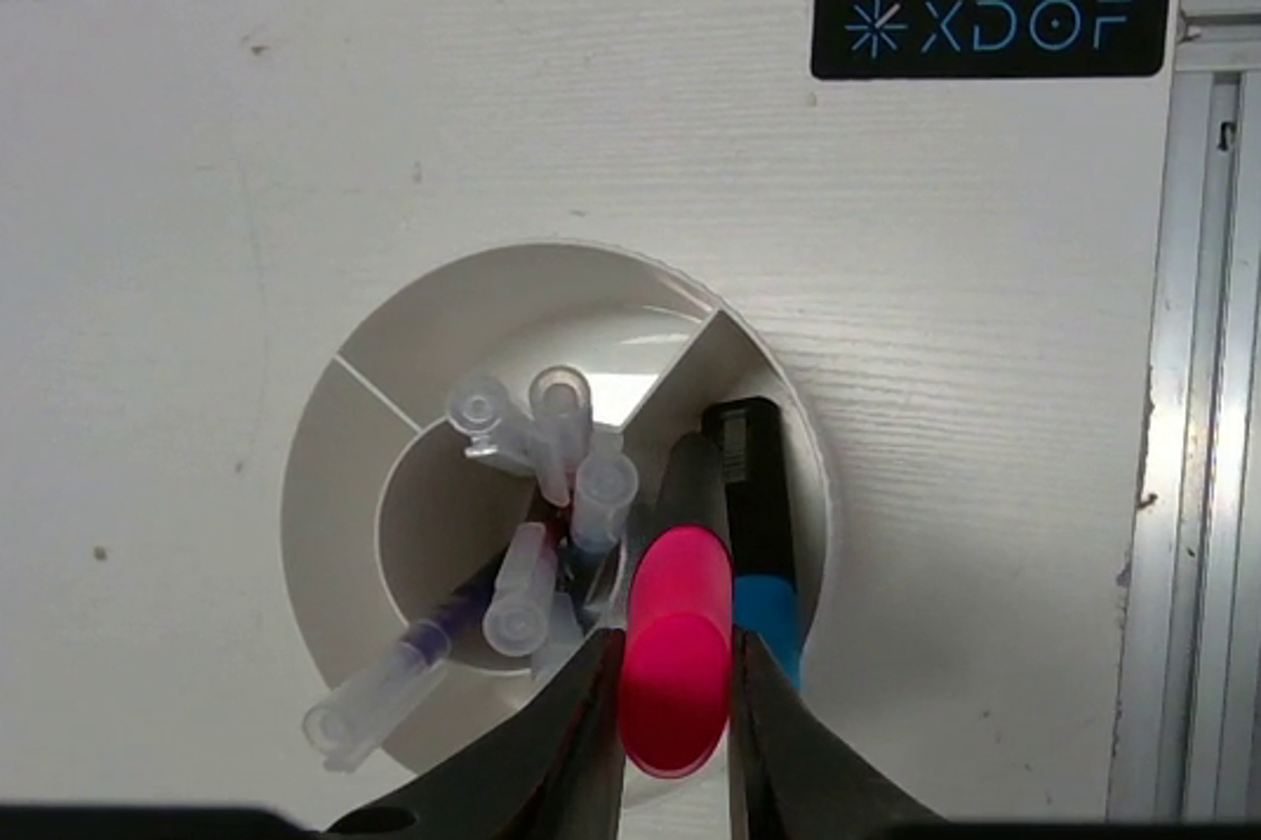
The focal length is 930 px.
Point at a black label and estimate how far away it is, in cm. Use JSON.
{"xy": [991, 22], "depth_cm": 29.5}
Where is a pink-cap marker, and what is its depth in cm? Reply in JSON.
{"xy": [678, 589], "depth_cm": 13.7}
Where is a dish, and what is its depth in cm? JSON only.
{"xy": [339, 455], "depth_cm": 26.0}
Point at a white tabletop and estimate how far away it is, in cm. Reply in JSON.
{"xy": [953, 257], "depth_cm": 30.1}
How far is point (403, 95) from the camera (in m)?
0.334
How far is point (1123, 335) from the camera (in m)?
0.293
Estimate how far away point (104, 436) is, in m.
0.365
